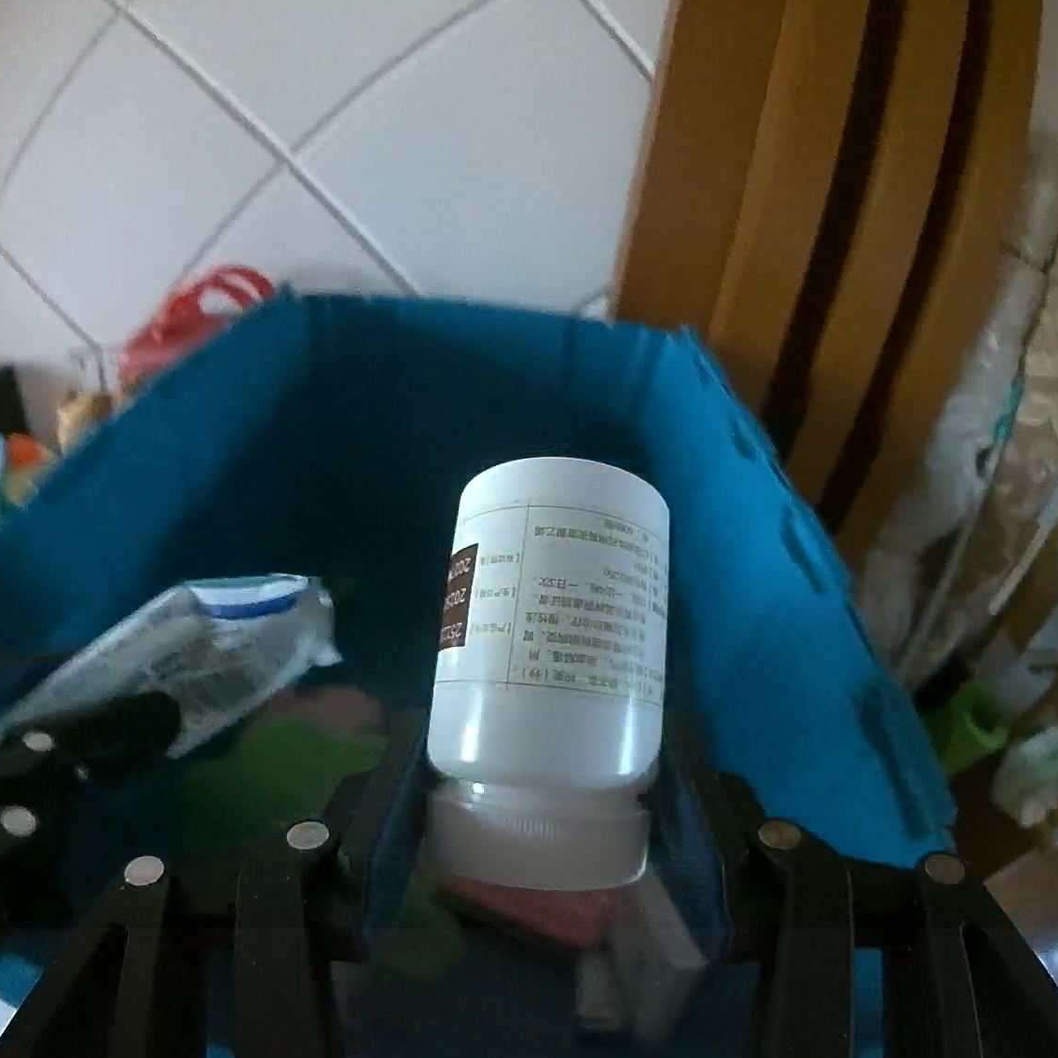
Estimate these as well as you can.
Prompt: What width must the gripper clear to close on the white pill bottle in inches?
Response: 1.6 inches.

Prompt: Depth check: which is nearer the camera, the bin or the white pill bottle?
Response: The white pill bottle.

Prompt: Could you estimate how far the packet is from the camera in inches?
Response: 4.9 inches.

